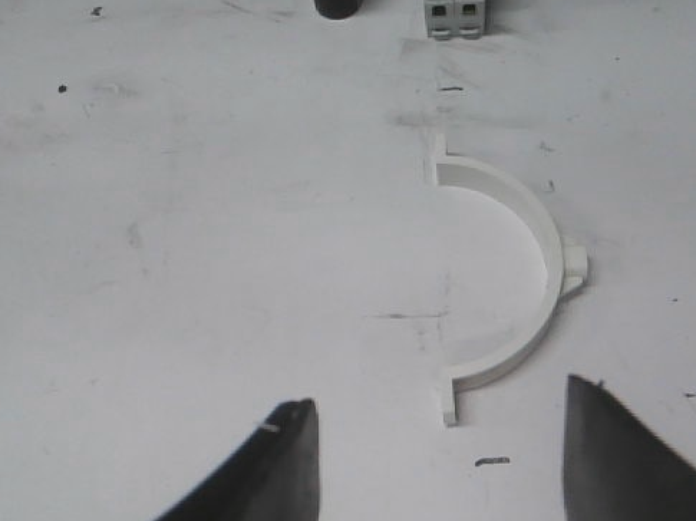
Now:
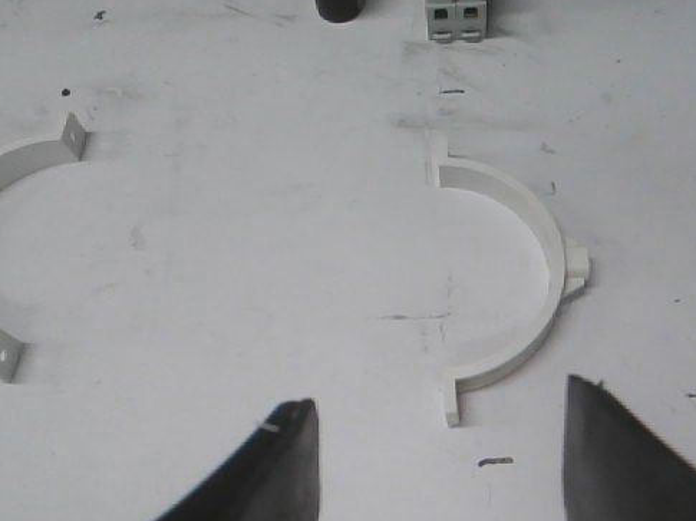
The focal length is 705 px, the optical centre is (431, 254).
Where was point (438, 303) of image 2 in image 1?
[436, 302]
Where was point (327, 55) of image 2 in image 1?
[325, 52]
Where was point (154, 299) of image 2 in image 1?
[151, 297]
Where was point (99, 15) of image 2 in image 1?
[96, 11]
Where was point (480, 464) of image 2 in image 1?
[477, 464]
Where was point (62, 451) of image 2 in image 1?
[59, 450]
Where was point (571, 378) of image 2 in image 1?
[571, 378]
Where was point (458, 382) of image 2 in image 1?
[455, 381]
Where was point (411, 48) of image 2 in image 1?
[409, 45]
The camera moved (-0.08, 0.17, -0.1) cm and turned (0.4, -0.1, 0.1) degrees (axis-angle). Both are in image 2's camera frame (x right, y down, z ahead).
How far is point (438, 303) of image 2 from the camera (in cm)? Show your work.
In image 1: (436, 302)
Lens distortion: small
With the camera's turn undone = (436, 302) rotated by (-0.4, 0.1, -0.1) degrees = (437, 307)
Shift in y = 307 - 303 = 4 px, too small to triangulate
Depth ≈ 35.5 cm
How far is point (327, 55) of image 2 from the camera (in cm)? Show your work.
In image 1: (325, 52)
Lens distortion: small
With the camera's turn undone = (325, 52) rotated by (-0.4, 0.1, -0.1) degrees = (326, 58)
Shift in y = 58 - 55 = 3 px, too small to triangulate
Depth ≈ 43.8 cm
